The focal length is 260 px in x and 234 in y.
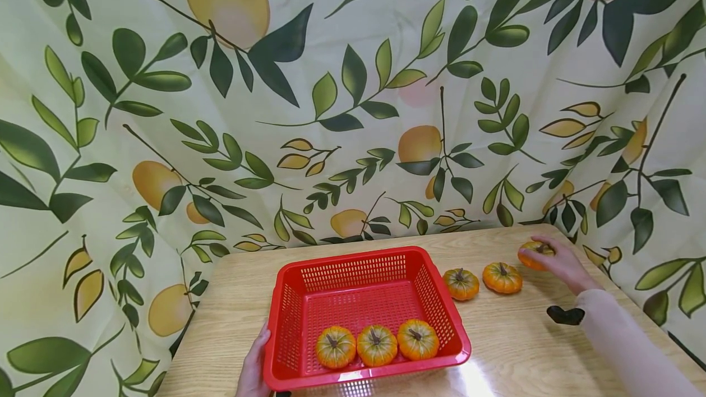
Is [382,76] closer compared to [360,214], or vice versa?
[382,76]

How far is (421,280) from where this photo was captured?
0.600 metres

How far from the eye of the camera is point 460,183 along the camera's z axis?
27.33 inches

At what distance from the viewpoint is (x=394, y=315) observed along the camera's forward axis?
22.92 inches

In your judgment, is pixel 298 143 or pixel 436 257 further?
pixel 436 257

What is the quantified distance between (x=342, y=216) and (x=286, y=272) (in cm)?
21.9

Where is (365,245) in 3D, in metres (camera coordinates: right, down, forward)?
(0.038, 0.156, 0.775)

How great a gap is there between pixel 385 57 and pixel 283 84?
0.187 metres

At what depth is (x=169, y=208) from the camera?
0.593 metres

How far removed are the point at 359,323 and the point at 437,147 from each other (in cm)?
46.9

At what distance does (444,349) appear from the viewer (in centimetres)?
47.2

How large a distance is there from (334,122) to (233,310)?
55.4 cm

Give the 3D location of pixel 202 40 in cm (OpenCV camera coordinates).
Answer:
(-24.3, -28.3, 41.9)

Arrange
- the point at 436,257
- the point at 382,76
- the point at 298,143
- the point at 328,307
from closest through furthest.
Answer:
the point at 382,76 → the point at 298,143 → the point at 328,307 → the point at 436,257

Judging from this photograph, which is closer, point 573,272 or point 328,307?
point 573,272

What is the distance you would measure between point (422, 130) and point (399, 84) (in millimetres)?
110

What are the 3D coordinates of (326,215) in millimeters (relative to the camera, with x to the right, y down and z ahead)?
(-73, 51, 712)

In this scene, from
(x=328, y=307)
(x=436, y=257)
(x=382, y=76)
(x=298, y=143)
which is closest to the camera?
(x=382, y=76)

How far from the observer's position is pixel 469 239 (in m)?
0.737

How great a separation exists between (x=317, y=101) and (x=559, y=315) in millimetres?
625

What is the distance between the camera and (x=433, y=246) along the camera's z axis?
2.438ft

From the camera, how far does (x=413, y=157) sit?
1.936 feet

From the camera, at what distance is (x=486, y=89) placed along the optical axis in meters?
0.526
